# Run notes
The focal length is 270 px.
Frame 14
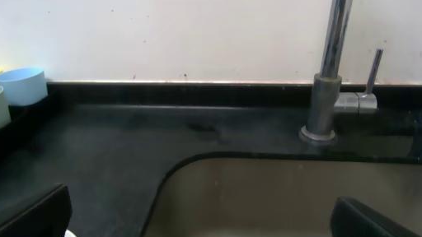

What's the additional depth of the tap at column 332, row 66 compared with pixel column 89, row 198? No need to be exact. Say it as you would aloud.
Three inches.
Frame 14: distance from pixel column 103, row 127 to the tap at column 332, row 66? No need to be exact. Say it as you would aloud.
Fifteen inches.
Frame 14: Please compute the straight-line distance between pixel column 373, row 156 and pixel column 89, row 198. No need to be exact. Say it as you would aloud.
Fifteen inches.
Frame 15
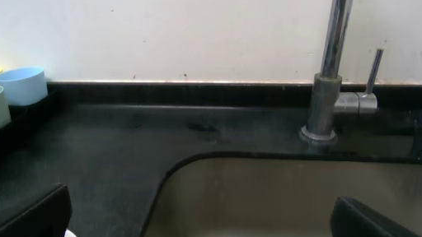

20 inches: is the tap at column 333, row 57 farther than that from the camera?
No.
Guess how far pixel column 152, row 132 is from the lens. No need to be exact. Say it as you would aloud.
Seventeen inches.
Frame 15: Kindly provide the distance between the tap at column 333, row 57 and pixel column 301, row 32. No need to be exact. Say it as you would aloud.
Four inches.
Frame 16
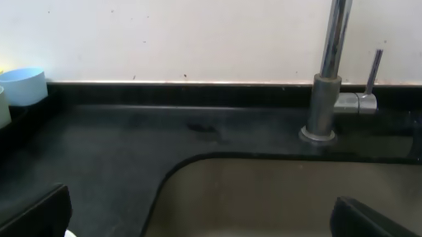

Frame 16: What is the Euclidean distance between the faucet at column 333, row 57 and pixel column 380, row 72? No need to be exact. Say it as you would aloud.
Seven inches.
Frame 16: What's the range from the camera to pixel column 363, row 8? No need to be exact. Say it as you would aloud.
Eighteen inches.
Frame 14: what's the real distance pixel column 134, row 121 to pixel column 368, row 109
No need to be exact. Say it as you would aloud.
Fifteen inches.
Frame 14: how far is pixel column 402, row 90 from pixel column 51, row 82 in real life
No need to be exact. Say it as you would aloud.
Twenty-seven inches.
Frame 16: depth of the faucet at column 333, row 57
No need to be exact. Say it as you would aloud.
Sixteen inches.
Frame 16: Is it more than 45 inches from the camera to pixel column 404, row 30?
No.
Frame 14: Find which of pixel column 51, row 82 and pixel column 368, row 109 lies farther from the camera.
Pixel column 51, row 82.
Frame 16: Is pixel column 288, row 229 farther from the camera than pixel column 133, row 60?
No.
